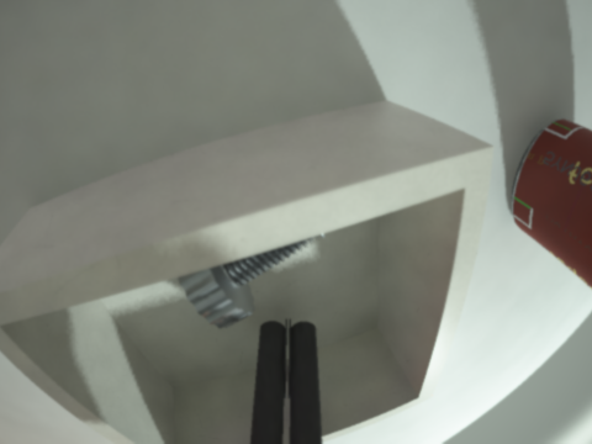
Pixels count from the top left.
[request] Where along the depth axis is the tray at (227, 212), counting from the camera?
[reply] roughly 53 mm
[request] Distance of the bolt at (225, 281) from the lens?
[reply] roughly 85 mm
[request] Is pixel (508, 64) nearer to the camera than pixel (532, 264), or the other way round?
[reply] pixel (508, 64)
[request] Depth-wise, pixel (312, 31) or pixel (558, 169): which comes first?
[reply] pixel (312, 31)
[request] Can you tell how far pixel (65, 210) is from the camera?
[reply] roughly 71 mm
[request] is pixel (320, 123) further away than 200 mm from cam
[reply] no
